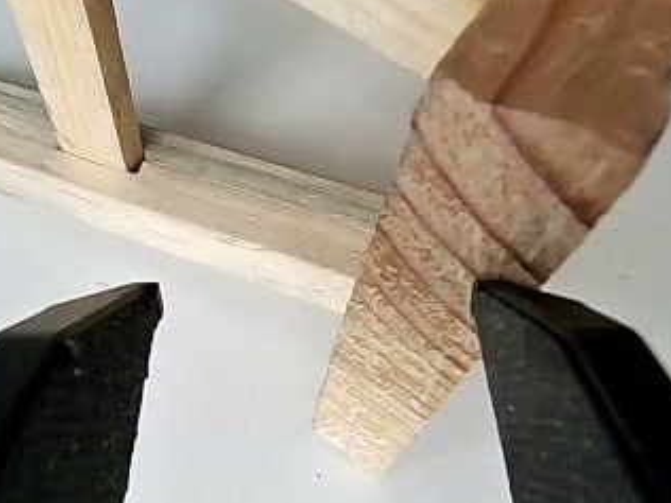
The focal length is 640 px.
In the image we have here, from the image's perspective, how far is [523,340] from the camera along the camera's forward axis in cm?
8.2

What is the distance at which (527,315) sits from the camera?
0.082 m

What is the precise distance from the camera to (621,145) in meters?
0.073

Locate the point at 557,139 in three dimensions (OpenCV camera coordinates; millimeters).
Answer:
(25, -13, 75)

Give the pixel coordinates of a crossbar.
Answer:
[56, 5]

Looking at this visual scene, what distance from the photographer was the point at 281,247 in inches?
7.82

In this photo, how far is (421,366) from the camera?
4.88 inches

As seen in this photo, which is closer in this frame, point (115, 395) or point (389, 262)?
point (115, 395)

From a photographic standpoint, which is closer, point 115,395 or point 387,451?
point 115,395

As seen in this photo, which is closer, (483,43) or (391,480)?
(483,43)

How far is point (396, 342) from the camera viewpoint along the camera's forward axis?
123mm

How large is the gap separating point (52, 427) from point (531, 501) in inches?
2.25

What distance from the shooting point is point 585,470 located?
0.219ft

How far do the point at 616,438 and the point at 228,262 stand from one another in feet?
0.518

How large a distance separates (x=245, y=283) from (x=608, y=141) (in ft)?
0.491

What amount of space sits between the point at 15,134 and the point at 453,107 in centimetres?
19.0

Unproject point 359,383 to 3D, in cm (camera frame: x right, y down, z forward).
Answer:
(0.5, 2.9, 14.2)

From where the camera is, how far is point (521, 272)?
9.3 cm
